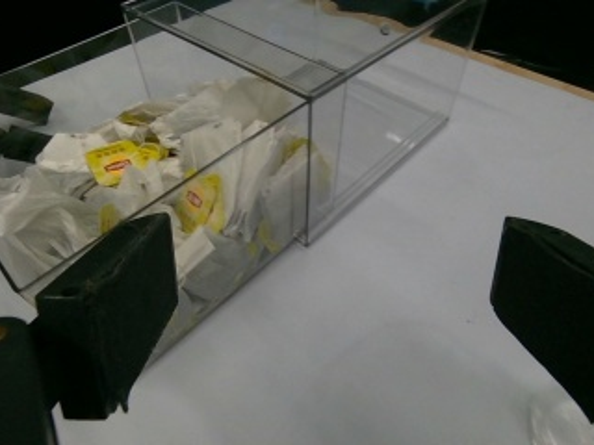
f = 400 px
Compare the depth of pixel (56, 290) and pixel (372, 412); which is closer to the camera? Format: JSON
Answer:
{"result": "pixel (56, 290)"}
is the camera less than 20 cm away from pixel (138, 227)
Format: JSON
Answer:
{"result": true}
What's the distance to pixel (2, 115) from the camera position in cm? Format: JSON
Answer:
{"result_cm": 22.9}
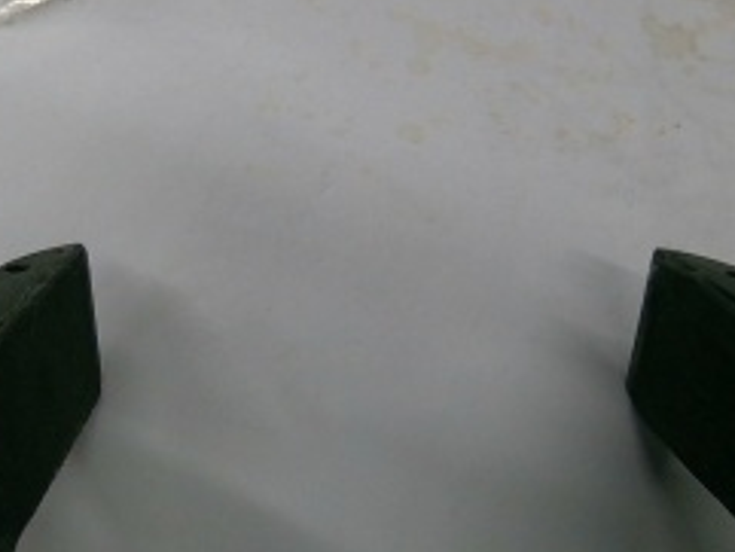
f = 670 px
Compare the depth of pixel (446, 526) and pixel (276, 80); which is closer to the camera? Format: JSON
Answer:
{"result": "pixel (446, 526)"}
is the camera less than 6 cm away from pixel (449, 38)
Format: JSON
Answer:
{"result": false}
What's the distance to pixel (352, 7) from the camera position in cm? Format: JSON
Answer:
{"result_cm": 13.8}
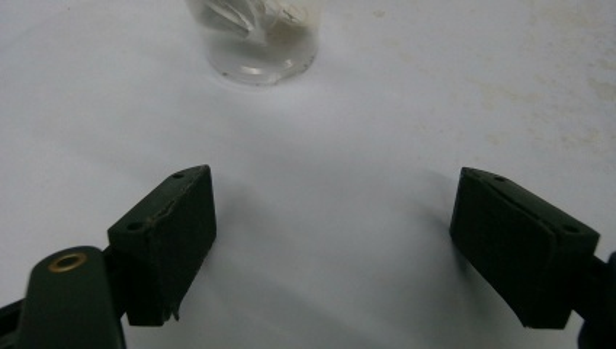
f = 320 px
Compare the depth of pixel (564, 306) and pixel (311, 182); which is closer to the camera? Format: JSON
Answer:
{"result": "pixel (564, 306)"}
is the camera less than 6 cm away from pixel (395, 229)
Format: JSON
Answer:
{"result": false}
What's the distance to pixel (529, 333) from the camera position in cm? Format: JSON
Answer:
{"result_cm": 8.5}
